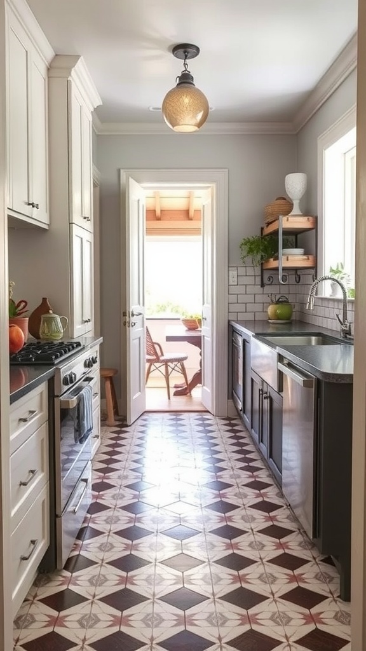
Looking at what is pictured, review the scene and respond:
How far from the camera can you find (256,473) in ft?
12.0

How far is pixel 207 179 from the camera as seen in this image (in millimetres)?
5152

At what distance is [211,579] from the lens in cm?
229

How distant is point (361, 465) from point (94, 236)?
424 cm

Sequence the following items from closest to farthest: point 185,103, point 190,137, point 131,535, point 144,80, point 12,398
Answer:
point 12,398
point 131,535
point 185,103
point 144,80
point 190,137

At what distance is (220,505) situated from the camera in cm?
310

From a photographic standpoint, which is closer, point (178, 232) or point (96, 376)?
point (96, 376)

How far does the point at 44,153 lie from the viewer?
336 cm

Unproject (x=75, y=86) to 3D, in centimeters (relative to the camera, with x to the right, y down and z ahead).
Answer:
(-69, -154, 363)

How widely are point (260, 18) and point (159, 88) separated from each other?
4.06 feet

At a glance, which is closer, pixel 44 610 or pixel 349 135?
pixel 44 610

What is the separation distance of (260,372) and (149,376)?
13.8 ft

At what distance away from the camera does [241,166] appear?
5.17 meters

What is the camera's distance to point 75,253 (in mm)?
3600

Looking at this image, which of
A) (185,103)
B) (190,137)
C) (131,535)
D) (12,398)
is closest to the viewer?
(12,398)

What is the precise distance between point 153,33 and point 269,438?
8.08 ft

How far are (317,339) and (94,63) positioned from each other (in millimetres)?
2338

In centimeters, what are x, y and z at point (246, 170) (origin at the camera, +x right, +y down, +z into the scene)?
(59, -142, 518)

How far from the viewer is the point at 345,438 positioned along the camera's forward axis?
2.12 metres

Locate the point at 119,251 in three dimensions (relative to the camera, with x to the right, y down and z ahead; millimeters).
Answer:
(-583, -683, 5188)

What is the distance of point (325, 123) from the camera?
13.6 ft

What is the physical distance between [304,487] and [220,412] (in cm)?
288
